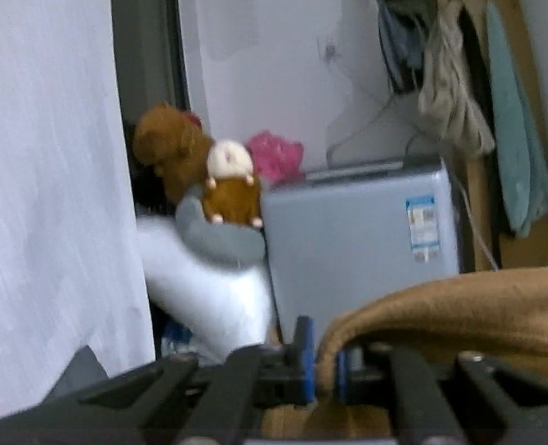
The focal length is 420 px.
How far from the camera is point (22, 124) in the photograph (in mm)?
694

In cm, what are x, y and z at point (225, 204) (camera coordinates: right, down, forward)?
(-11.7, -4.4, 98.9)

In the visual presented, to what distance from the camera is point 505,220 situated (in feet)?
3.081

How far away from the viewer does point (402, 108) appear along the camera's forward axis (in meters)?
1.205

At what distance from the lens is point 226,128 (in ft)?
4.696

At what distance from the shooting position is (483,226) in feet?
3.244

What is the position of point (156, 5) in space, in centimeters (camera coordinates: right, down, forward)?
(-46.8, -81.7, 136.4)

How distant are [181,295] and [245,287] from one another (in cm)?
16.0

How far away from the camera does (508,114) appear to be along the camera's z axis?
878mm

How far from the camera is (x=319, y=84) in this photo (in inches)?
52.56

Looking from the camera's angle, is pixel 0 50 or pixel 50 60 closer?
pixel 0 50

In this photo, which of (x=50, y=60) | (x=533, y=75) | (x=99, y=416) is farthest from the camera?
(x=533, y=75)

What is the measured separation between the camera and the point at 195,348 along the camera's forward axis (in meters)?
1.053

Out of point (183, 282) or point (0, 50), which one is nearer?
point (0, 50)

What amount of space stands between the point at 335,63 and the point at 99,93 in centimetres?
77.9

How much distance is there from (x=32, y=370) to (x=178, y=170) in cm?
65.1

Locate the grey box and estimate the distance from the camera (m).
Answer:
[357, 236], 0.892 m

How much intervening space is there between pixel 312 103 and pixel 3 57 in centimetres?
98.4
